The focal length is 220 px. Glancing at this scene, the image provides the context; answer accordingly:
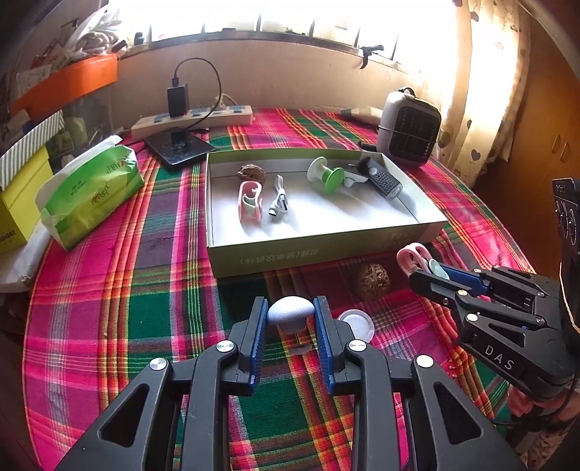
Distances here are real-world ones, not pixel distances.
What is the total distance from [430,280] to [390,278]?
5.1 cm

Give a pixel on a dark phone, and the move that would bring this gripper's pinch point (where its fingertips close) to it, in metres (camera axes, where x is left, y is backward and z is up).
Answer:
[179,149], offset (0.165, -0.153, 0.181)

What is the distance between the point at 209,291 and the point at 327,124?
0.458 meters

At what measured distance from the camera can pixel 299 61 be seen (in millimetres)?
438

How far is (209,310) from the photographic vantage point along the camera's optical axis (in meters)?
0.148

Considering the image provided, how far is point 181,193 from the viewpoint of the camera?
22.9 centimetres

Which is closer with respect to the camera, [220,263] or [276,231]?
[220,263]

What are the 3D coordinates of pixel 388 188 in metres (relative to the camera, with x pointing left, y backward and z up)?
(-0.124, -0.254, 0.072)

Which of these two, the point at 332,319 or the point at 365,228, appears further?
the point at 365,228

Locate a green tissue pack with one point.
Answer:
[87, 192]

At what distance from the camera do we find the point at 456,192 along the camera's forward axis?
13.62 inches

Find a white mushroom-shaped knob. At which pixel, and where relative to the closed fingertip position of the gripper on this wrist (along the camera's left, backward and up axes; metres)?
(290, 312), offset (-0.001, 0.024, 0.002)

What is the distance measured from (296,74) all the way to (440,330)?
62.8 centimetres

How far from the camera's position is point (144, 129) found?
32.7 cm

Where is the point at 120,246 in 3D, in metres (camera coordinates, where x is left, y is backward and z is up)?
(0.163, -0.170, 0.000)

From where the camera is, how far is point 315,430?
0.102 meters

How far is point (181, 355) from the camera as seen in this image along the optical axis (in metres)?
0.123

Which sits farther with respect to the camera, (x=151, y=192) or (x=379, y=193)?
(x=379, y=193)

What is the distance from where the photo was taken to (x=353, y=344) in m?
0.079

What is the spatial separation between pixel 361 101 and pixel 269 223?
0.599 metres
